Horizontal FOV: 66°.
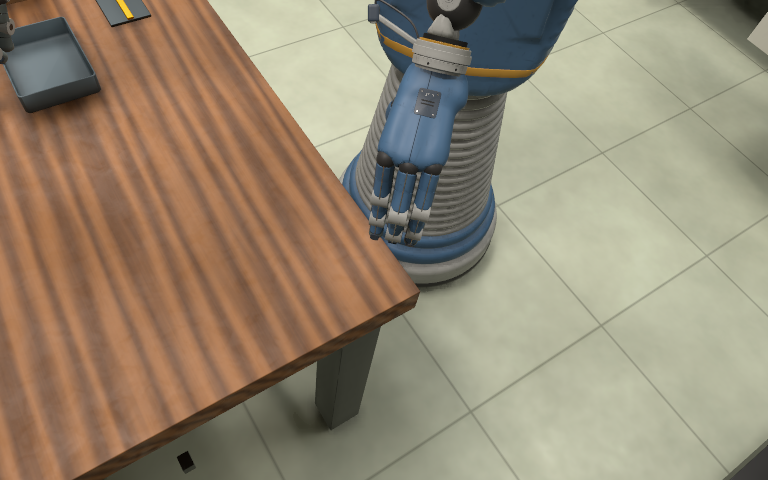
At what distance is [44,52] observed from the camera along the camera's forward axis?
1372 mm

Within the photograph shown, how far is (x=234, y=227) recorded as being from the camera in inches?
46.39

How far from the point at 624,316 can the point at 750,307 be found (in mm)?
517

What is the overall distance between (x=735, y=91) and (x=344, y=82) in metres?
1.93

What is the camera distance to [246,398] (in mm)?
1058

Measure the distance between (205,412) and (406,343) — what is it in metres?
1.08

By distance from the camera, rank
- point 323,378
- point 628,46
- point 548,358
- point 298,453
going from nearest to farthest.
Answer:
1. point 323,378
2. point 298,453
3. point 548,358
4. point 628,46

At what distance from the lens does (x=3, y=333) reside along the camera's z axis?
3.320 feet

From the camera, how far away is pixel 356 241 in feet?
3.92

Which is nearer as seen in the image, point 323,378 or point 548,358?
point 323,378

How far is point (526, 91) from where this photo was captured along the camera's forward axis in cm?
275.4

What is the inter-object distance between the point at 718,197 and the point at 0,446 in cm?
262.9

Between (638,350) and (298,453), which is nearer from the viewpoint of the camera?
(298,453)

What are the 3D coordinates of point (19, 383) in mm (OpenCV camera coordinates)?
(-595, 234, 971)

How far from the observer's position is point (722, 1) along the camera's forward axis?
10.974 ft

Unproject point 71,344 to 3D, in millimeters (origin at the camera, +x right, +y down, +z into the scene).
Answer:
(-533, 178, 1015)

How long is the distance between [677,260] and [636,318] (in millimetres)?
349

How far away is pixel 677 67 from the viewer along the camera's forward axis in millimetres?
2978

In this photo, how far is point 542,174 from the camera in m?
2.49

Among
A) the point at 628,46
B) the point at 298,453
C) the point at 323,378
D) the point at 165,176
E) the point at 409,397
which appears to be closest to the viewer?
the point at 165,176

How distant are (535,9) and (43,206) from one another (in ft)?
3.60

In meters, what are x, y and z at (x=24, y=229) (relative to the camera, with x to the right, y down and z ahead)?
(-0.679, -0.020, 1.123)

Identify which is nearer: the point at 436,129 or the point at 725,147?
the point at 436,129
